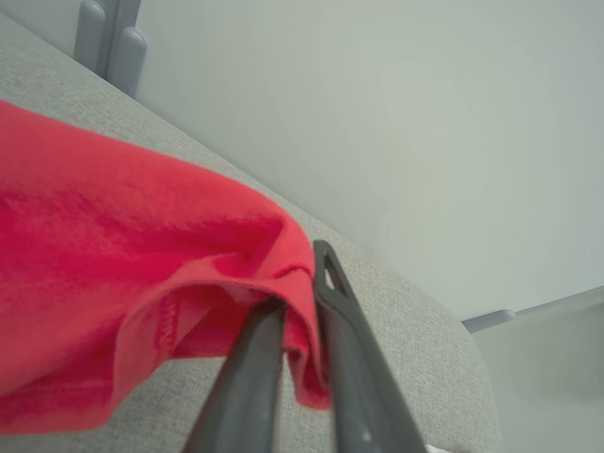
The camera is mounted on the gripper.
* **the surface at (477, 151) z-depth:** 49.1 cm
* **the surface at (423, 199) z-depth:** 57.4 cm
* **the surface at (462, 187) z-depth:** 54.2 cm
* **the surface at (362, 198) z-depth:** 59.6 cm
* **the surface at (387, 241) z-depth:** 63.6 cm
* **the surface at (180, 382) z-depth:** 15.1 cm
